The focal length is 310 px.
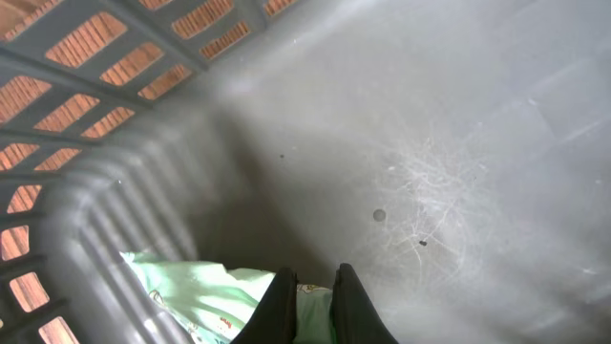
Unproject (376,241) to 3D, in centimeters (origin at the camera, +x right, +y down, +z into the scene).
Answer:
(3.8, 3.8, 17.1)

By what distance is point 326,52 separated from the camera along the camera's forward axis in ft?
0.549

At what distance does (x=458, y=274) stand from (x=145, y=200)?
0.183 m

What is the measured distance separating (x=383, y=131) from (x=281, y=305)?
0.120m

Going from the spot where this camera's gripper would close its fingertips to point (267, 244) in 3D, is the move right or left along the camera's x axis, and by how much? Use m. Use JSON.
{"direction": "left", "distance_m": 0.021}

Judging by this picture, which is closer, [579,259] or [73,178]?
[579,259]

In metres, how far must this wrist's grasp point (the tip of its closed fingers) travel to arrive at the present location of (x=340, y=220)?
0.080

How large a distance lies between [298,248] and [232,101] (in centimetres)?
9.0

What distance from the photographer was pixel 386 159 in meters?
0.168

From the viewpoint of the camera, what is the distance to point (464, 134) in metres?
0.164

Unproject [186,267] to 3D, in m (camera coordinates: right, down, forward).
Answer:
(-0.062, 0.048, 0.159)

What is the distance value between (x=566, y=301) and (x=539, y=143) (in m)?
0.085

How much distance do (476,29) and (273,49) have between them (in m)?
0.108

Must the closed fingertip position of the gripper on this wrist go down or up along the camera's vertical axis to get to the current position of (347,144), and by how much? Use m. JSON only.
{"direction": "up", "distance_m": 0.049}

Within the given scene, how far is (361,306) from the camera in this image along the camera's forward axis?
6.6 cm

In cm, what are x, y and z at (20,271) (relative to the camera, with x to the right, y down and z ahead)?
(-14.7, 5.1, 15.7)

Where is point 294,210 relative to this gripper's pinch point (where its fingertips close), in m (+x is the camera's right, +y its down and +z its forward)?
(-0.006, -0.013, 0.078)

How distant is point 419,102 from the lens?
165 millimetres

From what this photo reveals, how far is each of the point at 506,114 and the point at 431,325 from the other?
122 millimetres

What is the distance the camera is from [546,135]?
16.1 centimetres

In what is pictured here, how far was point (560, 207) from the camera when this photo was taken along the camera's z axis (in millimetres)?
162

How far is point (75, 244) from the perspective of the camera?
184 mm

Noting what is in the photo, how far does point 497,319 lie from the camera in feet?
0.553
